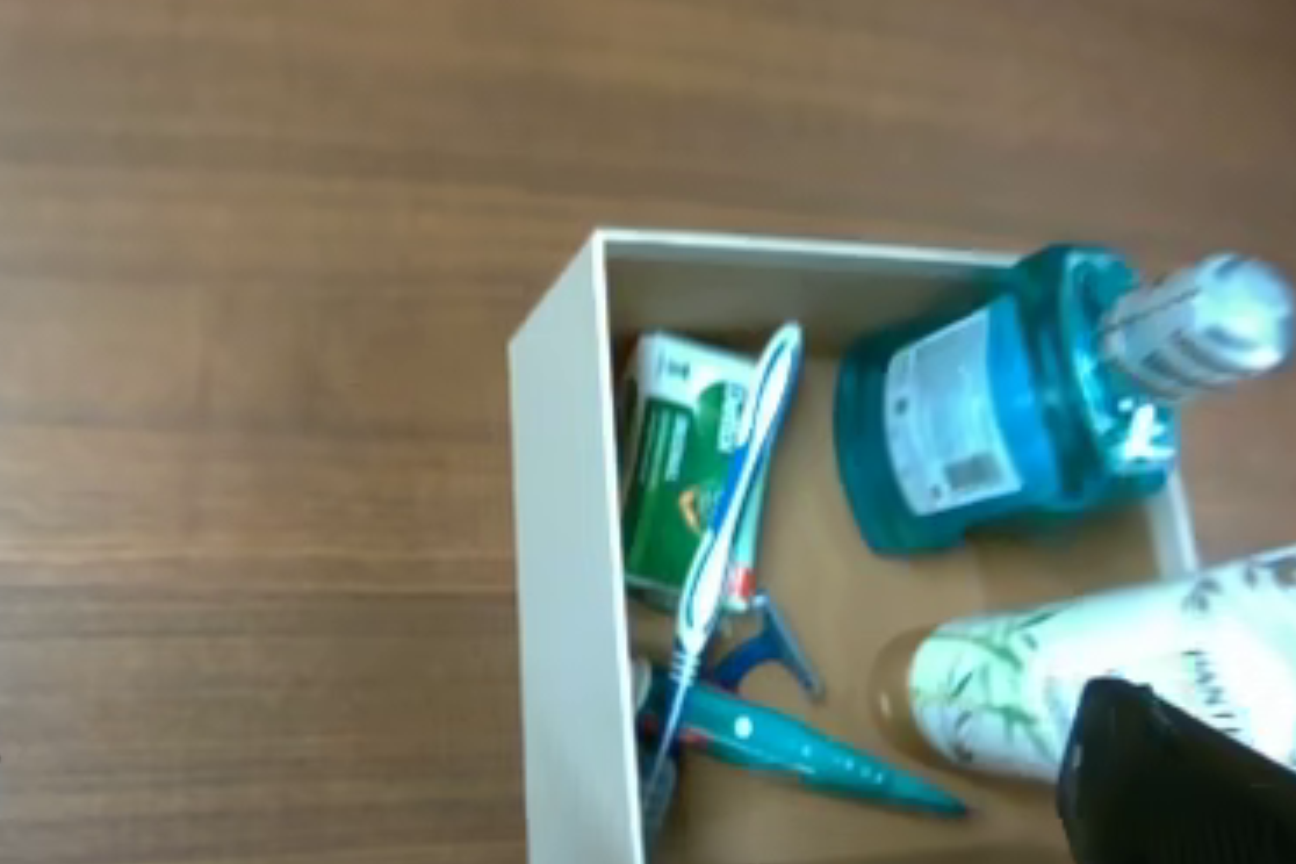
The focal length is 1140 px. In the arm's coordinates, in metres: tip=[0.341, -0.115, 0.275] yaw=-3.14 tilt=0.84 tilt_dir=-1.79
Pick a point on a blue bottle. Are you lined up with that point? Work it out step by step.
Blue bottle: pixel (1008, 398)
Going straight down, the gripper lands at: (303, 746)
Gap right in the picture: about 0.193 m
Gap up in the picture: about 0.099 m
Picture right, in the arm's axes = (cos(yaw), sin(yaw)) = (cos(-3.14), sin(-3.14)) = (-1.000, -0.002)
Picture up, in the arm's axes = (-sin(yaw), cos(yaw)) = (0.002, -1.000)
Move = gap right * picture right + gap up * picture up = 0.193 * (-1.000, -0.002) + 0.099 * (0.002, -1.000) = (-0.193, -0.099) m
Target = tip + move = (0.341, -0.115) + (-0.193, -0.099) = (0.148, -0.214) m
Length of the move = sqrt((-0.193)^2 + (-0.099)^2) = 0.217 m
Lined up (within 0.02 m)? 0.217 >= 0.02, so no
